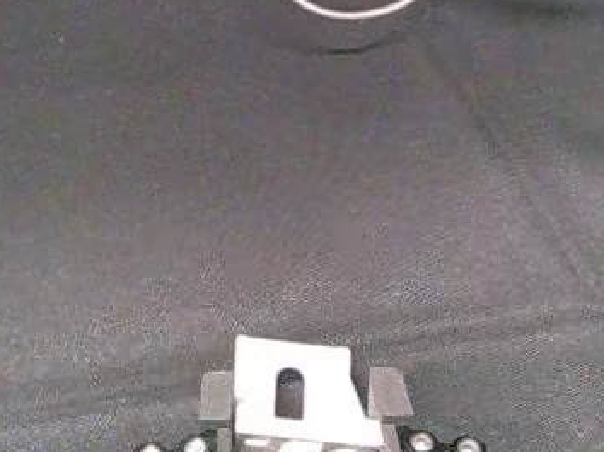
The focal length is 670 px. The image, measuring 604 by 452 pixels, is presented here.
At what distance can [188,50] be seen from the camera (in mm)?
290

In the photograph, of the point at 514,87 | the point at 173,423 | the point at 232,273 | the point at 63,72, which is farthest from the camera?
the point at 514,87

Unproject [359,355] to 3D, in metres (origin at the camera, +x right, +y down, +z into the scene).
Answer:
(0.018, 0.041, 0.222)

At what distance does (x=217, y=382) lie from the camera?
0.518 ft

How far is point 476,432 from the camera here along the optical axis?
21.3 centimetres

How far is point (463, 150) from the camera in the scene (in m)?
0.275

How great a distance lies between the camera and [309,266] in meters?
0.238

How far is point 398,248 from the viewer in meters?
0.246

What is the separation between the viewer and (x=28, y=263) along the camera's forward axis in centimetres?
22.5

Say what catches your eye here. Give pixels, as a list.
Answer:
- angle iron (292,413)

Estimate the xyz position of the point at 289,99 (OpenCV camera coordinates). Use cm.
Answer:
(-0.6, -5.3, 28.0)

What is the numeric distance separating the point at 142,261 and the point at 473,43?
186 mm

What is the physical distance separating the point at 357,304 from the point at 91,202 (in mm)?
102

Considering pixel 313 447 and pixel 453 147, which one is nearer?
pixel 313 447

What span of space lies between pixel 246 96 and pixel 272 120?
17 millimetres

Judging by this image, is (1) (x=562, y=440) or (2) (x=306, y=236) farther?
(2) (x=306, y=236)

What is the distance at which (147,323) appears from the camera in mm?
219
